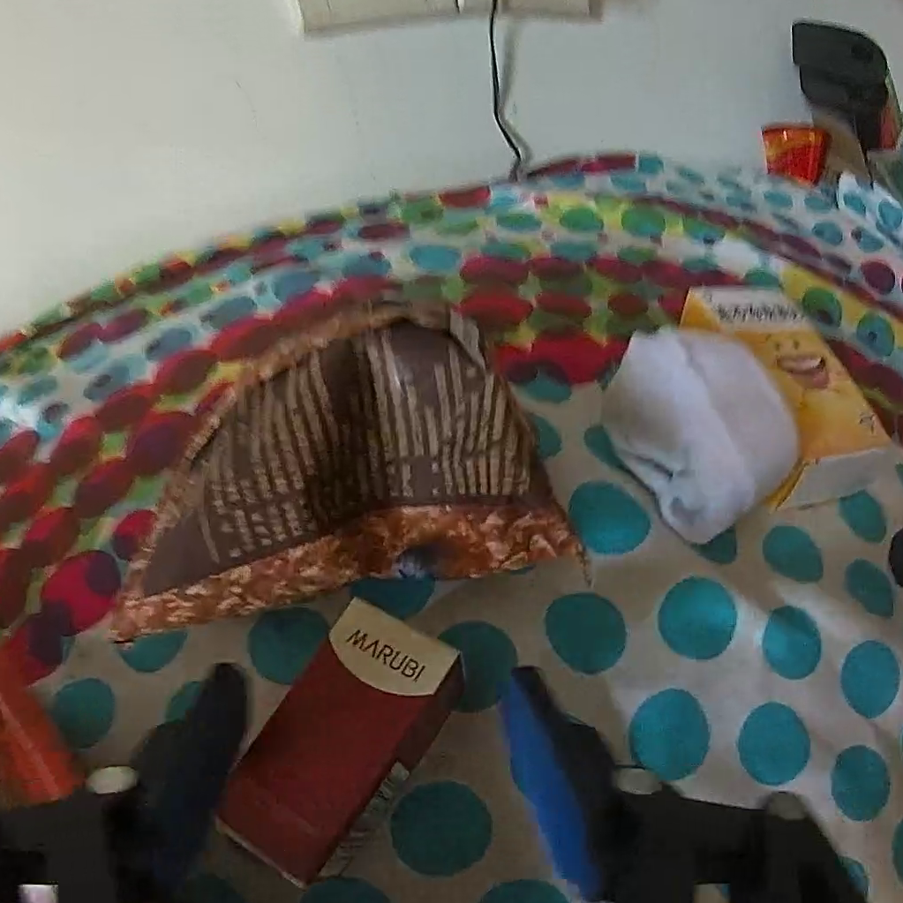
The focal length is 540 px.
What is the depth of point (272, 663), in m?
0.148
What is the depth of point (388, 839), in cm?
11.8
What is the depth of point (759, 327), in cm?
15.1
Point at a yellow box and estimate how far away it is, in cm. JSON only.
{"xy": [816, 414], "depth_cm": 12.8}
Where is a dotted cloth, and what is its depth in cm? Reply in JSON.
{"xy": [693, 714], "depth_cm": 12.0}
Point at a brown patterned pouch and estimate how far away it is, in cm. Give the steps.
Location: (349, 467)
Opposite edges: (301, 337), (345, 585)
Span in pixels = √((345 − 301)² + (585 − 337)²) = 252 px
Actual span ≈ 6.1 cm
Depth = focal length × actual span / span in pixels = 540 × 6.1 / 252 = 13.1 cm
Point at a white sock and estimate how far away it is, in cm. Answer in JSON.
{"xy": [693, 440], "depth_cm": 12.6}
